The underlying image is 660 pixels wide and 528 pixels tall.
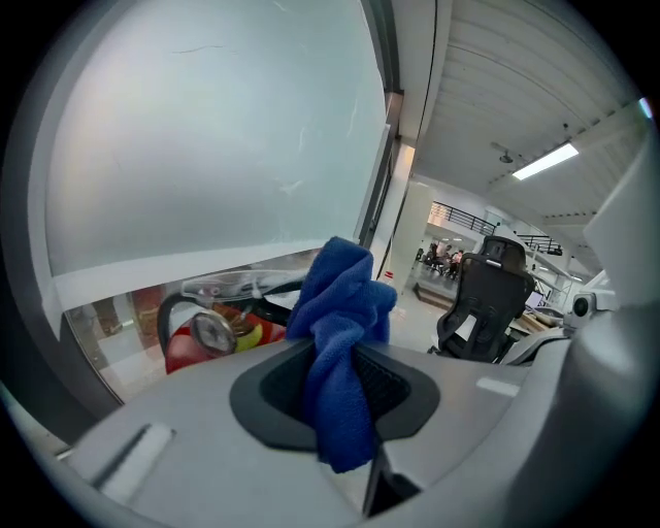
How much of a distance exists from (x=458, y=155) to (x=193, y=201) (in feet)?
12.029

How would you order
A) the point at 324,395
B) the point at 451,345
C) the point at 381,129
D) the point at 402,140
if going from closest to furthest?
the point at 324,395
the point at 451,345
the point at 381,129
the point at 402,140

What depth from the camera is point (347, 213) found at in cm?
102.6

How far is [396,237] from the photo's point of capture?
216.2 centimetres

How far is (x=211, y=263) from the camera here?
0.278m

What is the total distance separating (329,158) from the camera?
1.821ft

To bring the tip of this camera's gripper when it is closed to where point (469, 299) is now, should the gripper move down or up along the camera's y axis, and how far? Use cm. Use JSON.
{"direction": "down", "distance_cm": 19.8}

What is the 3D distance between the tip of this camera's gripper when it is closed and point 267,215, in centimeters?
36.5

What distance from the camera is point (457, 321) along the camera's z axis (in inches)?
33.11

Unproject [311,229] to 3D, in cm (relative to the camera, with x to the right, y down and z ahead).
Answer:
(-6.8, -13.6, 64.4)

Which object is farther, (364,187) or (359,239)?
(359,239)

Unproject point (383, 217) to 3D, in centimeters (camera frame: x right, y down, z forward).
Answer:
(82.2, -67.1, 221.2)

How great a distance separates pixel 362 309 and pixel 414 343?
1794 mm

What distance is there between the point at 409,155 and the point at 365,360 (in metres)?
2.825

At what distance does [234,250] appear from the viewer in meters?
0.324

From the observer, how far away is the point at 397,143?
1959mm

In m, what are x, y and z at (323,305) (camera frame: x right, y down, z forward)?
(-0.003, 0.030, 0.102)

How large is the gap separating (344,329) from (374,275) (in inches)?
93.83

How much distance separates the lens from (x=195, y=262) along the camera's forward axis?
242 millimetres

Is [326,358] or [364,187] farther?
[364,187]

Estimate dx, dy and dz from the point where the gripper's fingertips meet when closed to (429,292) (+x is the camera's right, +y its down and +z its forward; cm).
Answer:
(214.0, 59.8, 282.5)

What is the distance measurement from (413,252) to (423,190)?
935 millimetres

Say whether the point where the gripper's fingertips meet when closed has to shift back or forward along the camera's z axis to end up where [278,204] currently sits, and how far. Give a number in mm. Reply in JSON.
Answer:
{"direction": "forward", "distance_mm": 299}

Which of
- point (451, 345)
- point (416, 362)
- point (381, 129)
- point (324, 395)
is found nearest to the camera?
point (416, 362)

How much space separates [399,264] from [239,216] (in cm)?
225.3

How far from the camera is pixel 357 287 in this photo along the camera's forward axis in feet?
0.339

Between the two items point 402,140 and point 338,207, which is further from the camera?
point 402,140
